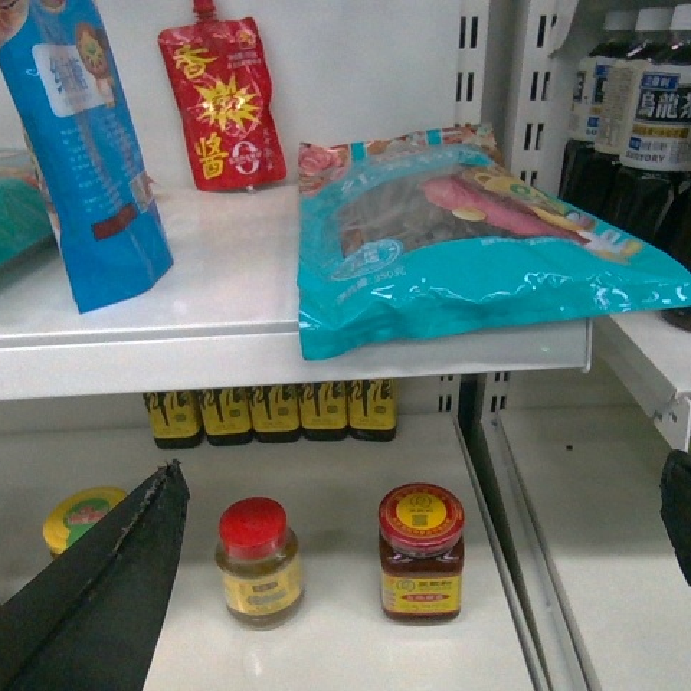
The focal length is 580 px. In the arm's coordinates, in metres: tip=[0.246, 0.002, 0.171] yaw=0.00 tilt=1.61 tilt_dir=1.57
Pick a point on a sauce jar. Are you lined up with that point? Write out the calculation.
Sauce jar: pixel (421, 553)
Spot straight below the gripper: below the image
Error right in the image ≈ 0.030 m
Error up in the image ≈ 0.250 m
Image right, in the arm's axes = (cos(yaw), sin(yaw)) = (cos(0.00), sin(0.00)) = (1.000, 0.000)
Image up, in the arm's axes = (-sin(yaw), cos(yaw)) = (0.000, 1.000)
Move = error right × image right + error up × image up = 0.030 × (1.000, 0.000) + 0.250 × (0.000, 1.000) = (0.030, 0.250) m
Target = tip + move = (0.246, 0.002) + (0.030, 0.250) = (0.276, 0.252) m
Distance to move = √(0.030² + 0.250²) = 0.252 m
Lined up (within 0.02 m)? 0.252 ≥ 0.02, so no
